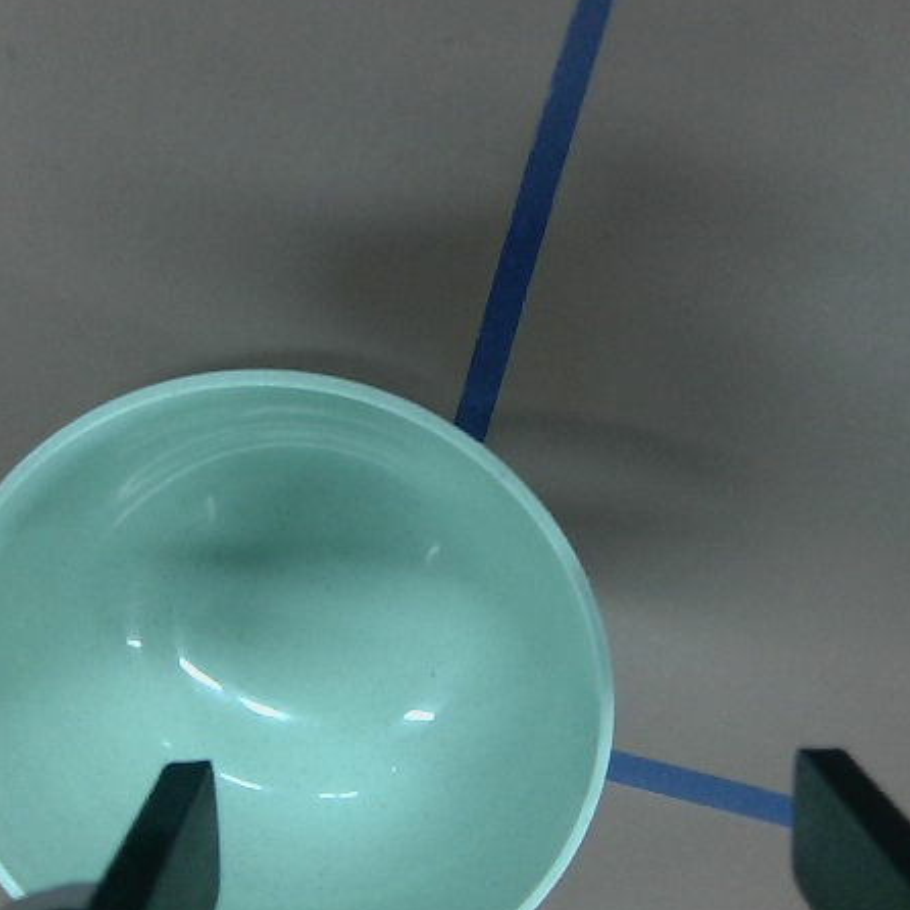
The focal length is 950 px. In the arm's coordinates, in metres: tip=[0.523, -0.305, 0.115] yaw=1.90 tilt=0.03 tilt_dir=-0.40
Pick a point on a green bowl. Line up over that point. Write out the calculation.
Green bowl: pixel (278, 576)
Going straight down, the gripper lands at: (480, 604)
Offset right in the image ≈ -0.055 m
Offset up in the image ≈ 0.007 m
Image right, in the arm's axes = (cos(yaw), sin(yaw)) = (cos(1.90), sin(1.90)) = (-0.323, 0.946)
Image up, in the arm's axes = (-sin(yaw), cos(yaw)) = (-0.946, -0.323)
Move = offset right · image right + offset up · image up = -0.055 · (-0.323, 0.946) + 0.007 · (-0.946, -0.323) = (0.011, -0.054) m
Goal = tip + move = (0.523, -0.305) + (0.011, -0.054) = (0.534, -0.359) m
Distance to move = √(0.011² + (-0.054)²) = 0.055 m
Lined up to begin with (within 0.02 m)? 0.055 ≥ 0.02, so no
